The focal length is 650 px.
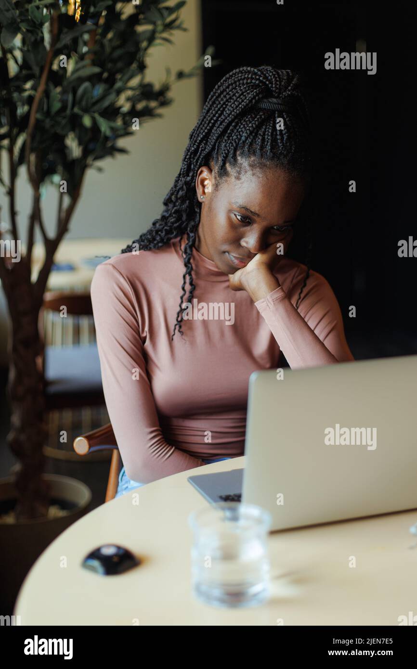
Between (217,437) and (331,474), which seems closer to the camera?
(331,474)

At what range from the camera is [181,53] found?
3.76m

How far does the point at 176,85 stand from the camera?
12.0 ft

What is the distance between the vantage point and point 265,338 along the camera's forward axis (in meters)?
1.40

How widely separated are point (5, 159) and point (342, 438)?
338cm

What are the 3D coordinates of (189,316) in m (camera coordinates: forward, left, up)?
(1.36, 0.04, 0.04)

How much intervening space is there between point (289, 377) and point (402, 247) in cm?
423

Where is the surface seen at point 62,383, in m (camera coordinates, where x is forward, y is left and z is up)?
(2.38, 0.53, -0.18)

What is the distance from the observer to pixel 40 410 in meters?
1.93

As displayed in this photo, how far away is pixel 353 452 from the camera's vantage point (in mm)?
767

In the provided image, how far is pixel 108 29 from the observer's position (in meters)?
1.56

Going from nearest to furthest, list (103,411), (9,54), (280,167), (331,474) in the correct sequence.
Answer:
1. (331,474)
2. (280,167)
3. (9,54)
4. (103,411)

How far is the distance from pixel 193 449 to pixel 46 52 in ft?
3.10

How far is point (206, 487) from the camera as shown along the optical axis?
0.95m

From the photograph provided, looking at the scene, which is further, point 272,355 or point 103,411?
point 103,411

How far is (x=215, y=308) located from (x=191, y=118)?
0.46m

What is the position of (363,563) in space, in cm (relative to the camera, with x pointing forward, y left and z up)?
(77, -18, -27)

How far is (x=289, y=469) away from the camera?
75 cm

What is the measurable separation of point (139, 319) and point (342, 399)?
634 mm

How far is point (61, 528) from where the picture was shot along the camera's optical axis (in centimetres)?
192

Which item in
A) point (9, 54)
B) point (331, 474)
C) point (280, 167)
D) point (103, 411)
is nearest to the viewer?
point (331, 474)

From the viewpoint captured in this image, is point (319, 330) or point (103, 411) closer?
point (319, 330)

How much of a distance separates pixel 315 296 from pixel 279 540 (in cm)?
74
